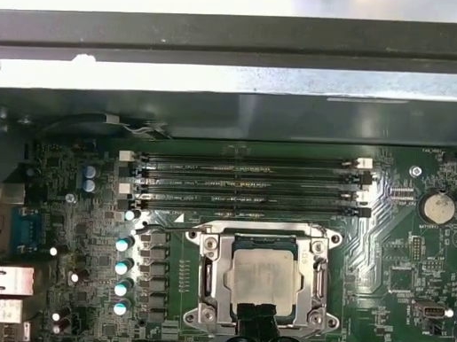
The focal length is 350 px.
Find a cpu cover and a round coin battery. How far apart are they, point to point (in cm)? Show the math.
Cpu cover: at (316, 278), depth ≈ 22.7 cm
Round coin battery: at (436, 207), depth ≈ 22.6 cm
Gap in the image plane ≈ 9.0 cm
Depth gap = 22.7 - 22.6 = 0.1 cm
Straight-line distance = sqrt(gap in the image plane^2 + depth gap^2) = sqrt(9.0^2 + 0.1^2) = 9.0 cm
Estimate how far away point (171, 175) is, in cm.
23.1
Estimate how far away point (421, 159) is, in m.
0.23
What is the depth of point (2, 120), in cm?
16.6
